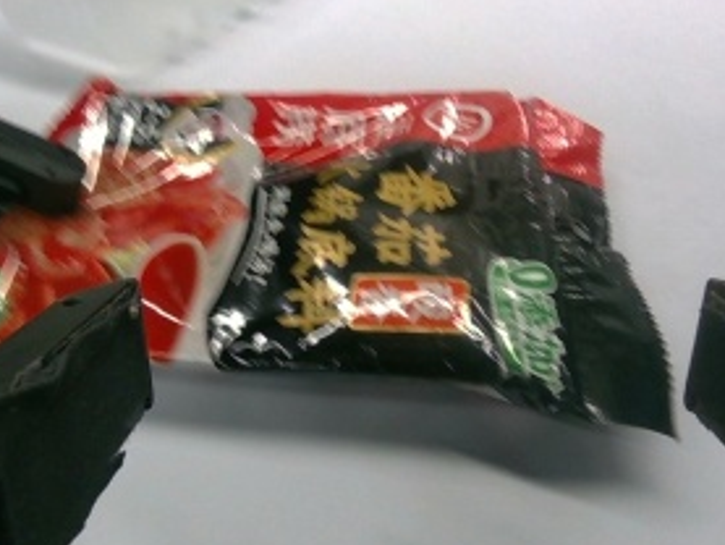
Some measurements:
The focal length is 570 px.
In this image, the depth of pixel column 289, row 37 is roughly 36.0 centimeters.
From where the picture was taken, pixel column 681, row 174 is about 24.8 centimeters away.
The camera is separated from pixel column 584, row 357 by 15.6 centimeters.
